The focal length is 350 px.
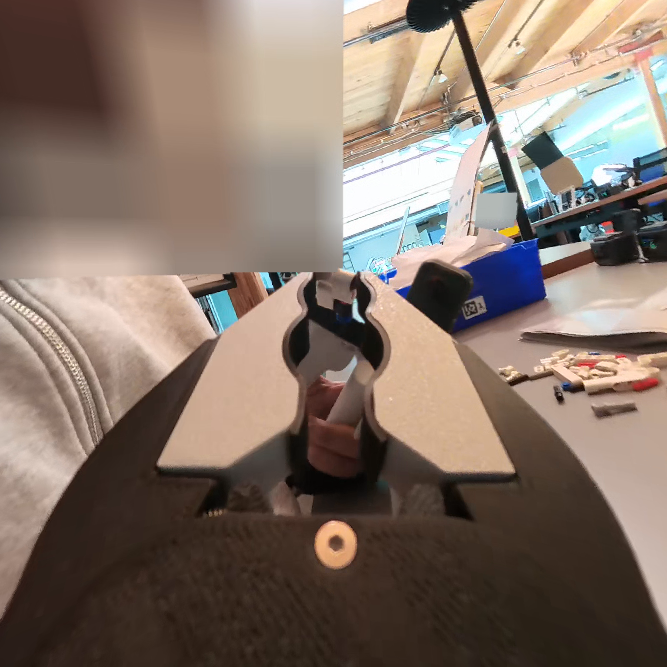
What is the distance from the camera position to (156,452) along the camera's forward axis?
0.069 m

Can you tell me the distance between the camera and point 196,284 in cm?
71.1

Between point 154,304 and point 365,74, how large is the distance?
524.1 cm

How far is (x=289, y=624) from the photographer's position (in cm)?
4.6

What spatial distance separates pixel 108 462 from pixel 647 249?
2.615 feet

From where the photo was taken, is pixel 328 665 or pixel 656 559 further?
pixel 656 559

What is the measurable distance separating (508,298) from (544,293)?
0.065 m

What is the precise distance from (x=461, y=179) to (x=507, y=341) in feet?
3.756

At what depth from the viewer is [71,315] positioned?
199 mm

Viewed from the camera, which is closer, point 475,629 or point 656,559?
point 475,629

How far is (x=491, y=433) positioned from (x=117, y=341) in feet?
0.722

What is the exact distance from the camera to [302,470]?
10.68 inches

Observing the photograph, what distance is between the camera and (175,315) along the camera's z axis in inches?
11.25

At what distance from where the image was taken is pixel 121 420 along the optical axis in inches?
2.93

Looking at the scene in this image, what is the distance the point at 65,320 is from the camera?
0.636 ft

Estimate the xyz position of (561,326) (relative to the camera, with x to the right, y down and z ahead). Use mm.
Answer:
(264, -12, 402)

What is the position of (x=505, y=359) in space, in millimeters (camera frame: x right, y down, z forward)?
(195, 26, 399)

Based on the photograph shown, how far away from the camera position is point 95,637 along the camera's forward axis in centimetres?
4.6

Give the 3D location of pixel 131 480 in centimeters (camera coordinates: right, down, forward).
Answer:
(-3.5, 2.5, 6.5)
